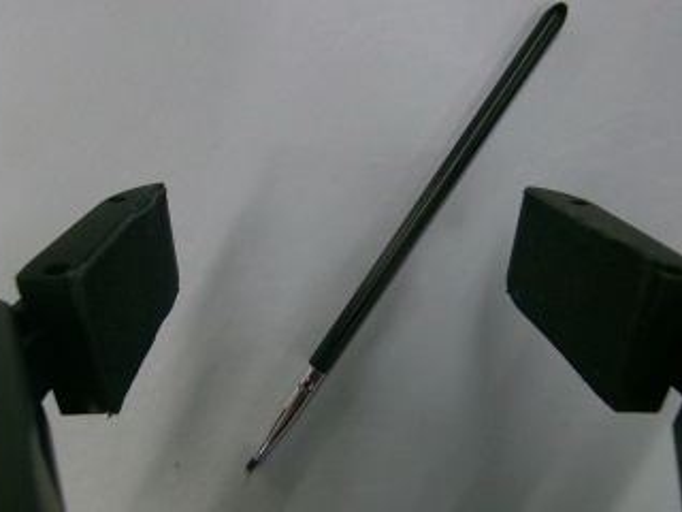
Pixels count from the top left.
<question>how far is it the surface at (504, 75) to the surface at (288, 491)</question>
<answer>Straight line: 12.7 cm.</answer>
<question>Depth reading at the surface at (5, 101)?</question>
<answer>12.5 cm, roughly.</answer>
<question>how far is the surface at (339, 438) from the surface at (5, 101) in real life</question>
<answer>About 13.4 cm.</answer>
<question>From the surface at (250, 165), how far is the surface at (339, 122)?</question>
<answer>2.7 cm or so.</answer>
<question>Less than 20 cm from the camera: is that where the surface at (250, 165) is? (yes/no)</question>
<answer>yes</answer>
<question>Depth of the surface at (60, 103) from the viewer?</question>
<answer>The surface at (60, 103) sits about 12.5 cm away.</answer>
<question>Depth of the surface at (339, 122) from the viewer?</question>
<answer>The depth is 12.5 cm.</answer>
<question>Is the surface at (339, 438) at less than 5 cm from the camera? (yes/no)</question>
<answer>no</answer>
